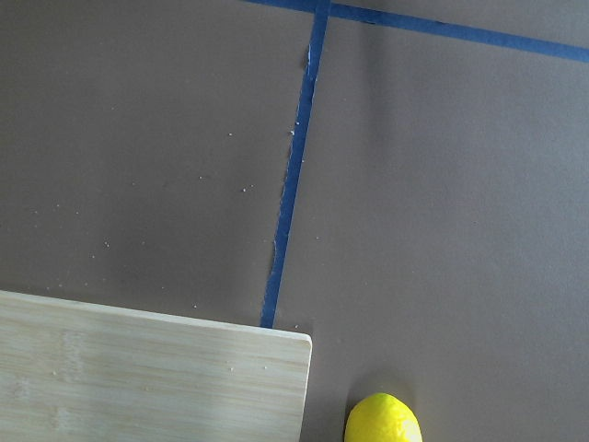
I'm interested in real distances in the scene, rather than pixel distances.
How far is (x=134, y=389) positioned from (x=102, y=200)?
0.142m

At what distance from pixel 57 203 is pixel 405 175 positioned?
26.4cm

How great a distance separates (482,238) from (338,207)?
0.111 meters

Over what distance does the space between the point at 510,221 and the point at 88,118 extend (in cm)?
32.7

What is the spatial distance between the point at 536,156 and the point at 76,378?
1.239 ft

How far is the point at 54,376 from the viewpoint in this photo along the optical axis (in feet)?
1.013

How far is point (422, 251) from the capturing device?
1.050ft

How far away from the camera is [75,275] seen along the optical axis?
322mm

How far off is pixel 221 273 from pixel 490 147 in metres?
0.223

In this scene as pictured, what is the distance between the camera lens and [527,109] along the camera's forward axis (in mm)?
317

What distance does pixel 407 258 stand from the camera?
0.320 metres

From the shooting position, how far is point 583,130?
1.042ft

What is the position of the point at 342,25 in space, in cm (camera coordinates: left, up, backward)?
(-3.6, 14.5, -31.7)

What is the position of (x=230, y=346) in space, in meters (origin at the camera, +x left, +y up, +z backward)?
(0.047, -0.093, -0.311)

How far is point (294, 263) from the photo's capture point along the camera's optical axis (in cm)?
32.1

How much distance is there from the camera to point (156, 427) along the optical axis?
309 mm

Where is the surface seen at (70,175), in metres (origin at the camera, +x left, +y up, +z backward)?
(0.170, 0.033, -0.321)

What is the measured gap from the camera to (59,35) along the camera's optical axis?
31.9 centimetres
